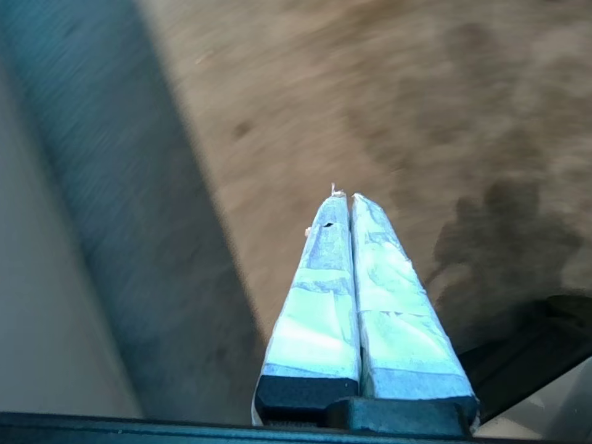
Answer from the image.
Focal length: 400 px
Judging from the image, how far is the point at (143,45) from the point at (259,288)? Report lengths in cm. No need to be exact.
38cm
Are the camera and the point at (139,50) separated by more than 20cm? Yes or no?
yes
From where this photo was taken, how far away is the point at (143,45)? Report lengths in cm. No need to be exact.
56cm
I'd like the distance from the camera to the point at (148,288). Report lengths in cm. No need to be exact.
61cm
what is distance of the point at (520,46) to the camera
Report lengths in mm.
523mm
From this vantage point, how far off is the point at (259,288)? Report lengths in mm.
596mm
